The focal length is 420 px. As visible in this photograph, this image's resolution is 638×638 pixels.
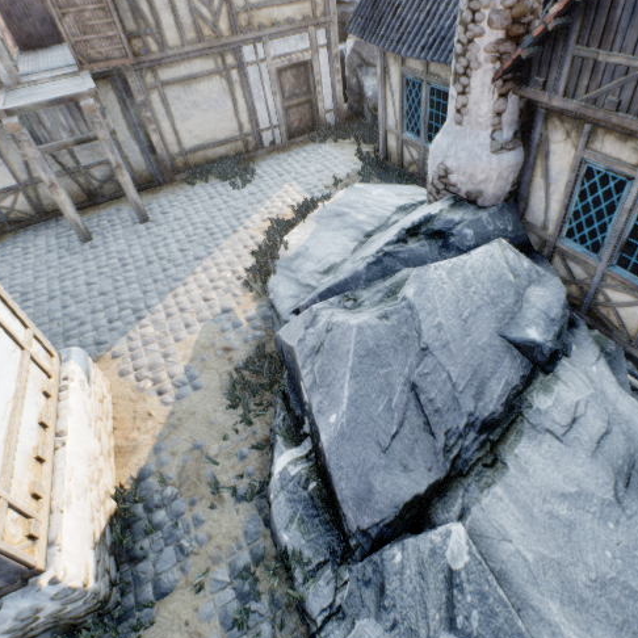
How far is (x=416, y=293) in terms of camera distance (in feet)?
17.8

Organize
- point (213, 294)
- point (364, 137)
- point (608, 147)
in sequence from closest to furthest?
point (608, 147) < point (213, 294) < point (364, 137)

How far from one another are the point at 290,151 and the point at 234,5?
3.80m

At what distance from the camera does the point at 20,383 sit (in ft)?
16.2

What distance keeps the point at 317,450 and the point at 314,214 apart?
19.1 feet

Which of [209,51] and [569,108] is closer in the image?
[569,108]

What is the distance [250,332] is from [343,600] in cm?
433

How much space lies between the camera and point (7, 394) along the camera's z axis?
4.68 meters

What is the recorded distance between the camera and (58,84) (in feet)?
30.5

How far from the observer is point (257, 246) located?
9037 mm

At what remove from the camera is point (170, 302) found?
8.34 m

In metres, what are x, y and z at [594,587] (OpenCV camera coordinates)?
(2.71, 2.64, 4.05)

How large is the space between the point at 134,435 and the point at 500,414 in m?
5.10

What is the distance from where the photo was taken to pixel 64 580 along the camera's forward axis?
4.11 m

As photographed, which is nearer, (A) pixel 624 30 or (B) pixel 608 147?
(A) pixel 624 30

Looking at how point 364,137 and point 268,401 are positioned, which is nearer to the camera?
point 268,401

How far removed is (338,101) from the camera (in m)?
13.0

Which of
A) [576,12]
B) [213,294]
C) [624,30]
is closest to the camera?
[624,30]

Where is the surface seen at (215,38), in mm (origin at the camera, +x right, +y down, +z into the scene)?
(-2583, -7101, 10612)

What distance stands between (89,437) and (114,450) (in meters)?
0.71

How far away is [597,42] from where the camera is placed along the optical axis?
4.57m

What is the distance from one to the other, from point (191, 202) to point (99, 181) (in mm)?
2550

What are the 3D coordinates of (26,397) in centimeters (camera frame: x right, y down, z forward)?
(-332, 88, 503)
